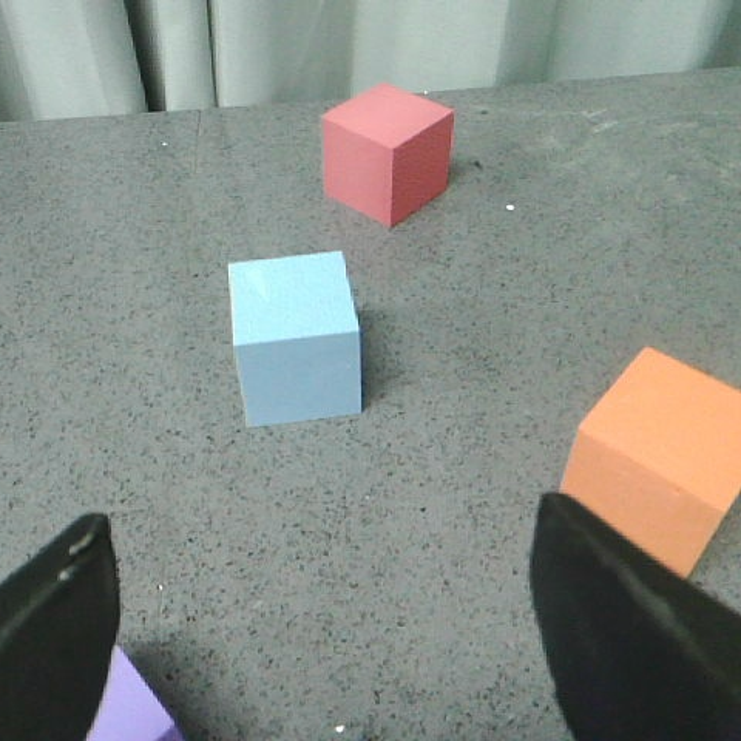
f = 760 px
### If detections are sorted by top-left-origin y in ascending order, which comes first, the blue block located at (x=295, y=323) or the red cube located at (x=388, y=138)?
The red cube

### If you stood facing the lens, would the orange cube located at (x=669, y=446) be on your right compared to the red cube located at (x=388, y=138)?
No

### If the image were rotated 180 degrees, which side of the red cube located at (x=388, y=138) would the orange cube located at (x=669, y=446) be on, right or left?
Left

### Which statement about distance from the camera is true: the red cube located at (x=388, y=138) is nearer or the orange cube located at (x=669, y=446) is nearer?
The orange cube is nearer

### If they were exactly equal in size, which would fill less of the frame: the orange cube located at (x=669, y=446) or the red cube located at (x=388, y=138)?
The red cube

